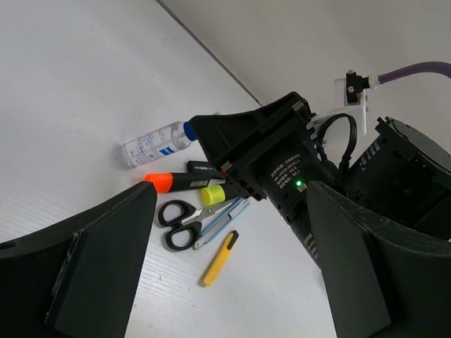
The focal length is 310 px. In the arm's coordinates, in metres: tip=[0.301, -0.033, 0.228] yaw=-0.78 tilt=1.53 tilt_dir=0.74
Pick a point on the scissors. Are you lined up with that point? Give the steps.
Scissors: pixel (185, 222)
Going straight down, the gripper lands at: (52, 269)
Gap right in the image ≈ 0.136 m
Gap up in the image ≈ 0.086 m
Image right, in the arm's axes = (cos(yaw), sin(yaw)) = (cos(-0.78), sin(-0.78)) = (0.711, -0.703)
Image up, in the arm's axes = (-sin(yaw), cos(yaw)) = (0.703, 0.711)
Move = gap right × image right + gap up × image up = 0.136 × (0.711, -0.703) + 0.086 × (0.703, 0.711) = (0.157, -0.034) m
Target = tip + move = (0.301, -0.033) + (0.157, -0.034) = (0.458, -0.067) m
Distance to move = √(0.157² + (-0.034)²) = 0.161 m
Lined up (within 0.02 m)? 0.161 ≥ 0.02, so no
